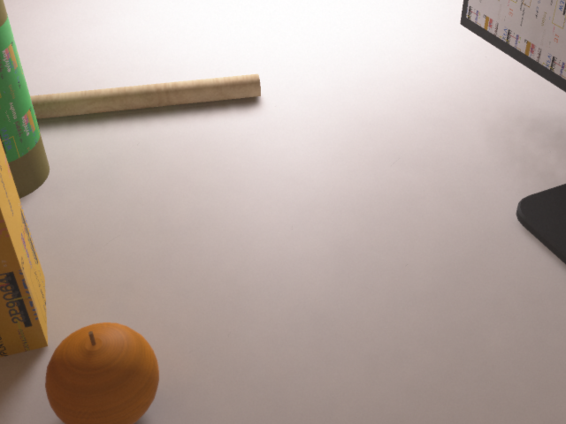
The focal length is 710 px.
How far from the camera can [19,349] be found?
0.500 metres

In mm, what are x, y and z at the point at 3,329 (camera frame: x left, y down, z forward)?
(191, 80, 485)

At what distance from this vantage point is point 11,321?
483 millimetres

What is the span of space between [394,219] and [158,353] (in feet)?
0.766

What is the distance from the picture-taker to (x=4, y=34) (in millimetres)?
573

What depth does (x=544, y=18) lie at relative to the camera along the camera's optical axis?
0.616 metres

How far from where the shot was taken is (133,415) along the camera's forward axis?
42.7cm

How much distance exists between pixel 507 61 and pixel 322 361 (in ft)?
1.647

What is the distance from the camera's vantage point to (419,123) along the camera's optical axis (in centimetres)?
72.9

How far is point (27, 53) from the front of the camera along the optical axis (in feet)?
2.867

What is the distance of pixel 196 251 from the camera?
58.3 centimetres

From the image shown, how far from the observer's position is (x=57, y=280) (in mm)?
560

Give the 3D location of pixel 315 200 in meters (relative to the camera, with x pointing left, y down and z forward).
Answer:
(-0.029, -0.010, 0.631)

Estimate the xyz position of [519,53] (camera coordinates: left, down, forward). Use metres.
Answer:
(-0.223, -0.149, 0.660)
